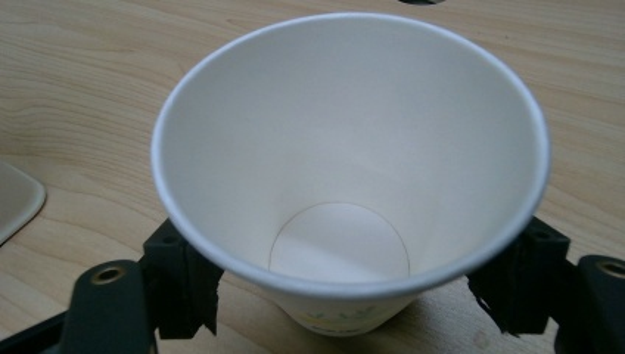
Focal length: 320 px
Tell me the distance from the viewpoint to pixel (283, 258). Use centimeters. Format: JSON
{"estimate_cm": 10.6}
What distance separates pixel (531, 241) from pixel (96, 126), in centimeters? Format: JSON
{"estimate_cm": 21.1}
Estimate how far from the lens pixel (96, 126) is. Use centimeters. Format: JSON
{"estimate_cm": 18.4}
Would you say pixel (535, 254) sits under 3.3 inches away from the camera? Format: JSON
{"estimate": true}
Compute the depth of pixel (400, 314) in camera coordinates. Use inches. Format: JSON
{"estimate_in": 4.5}
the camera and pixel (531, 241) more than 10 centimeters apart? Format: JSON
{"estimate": false}
